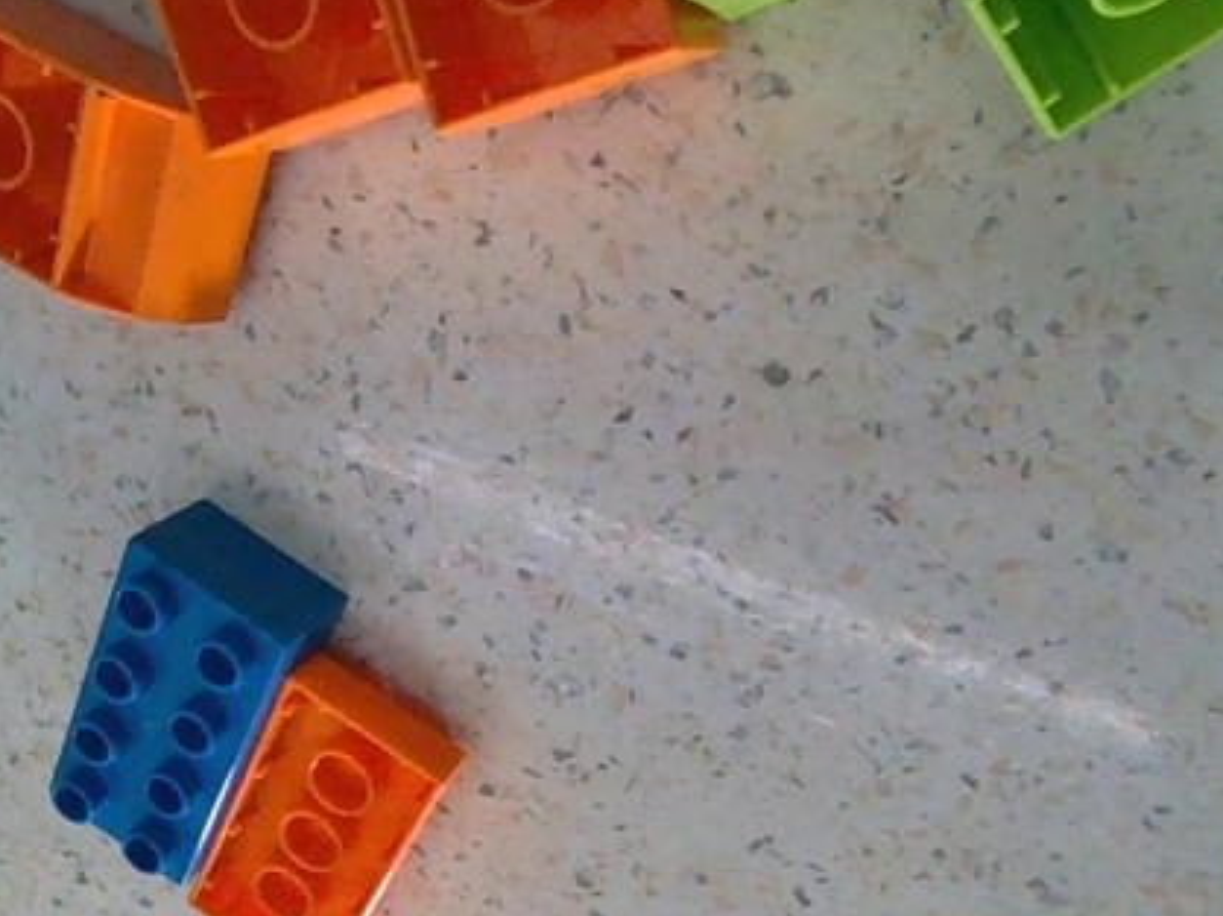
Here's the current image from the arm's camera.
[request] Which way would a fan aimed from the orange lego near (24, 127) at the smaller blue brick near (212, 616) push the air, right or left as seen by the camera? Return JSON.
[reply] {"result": "right"}
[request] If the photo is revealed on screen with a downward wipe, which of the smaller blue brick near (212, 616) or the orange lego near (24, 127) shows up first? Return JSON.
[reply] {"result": "the orange lego"}
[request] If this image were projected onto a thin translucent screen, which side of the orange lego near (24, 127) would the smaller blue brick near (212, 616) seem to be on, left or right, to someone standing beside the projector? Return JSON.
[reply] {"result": "right"}
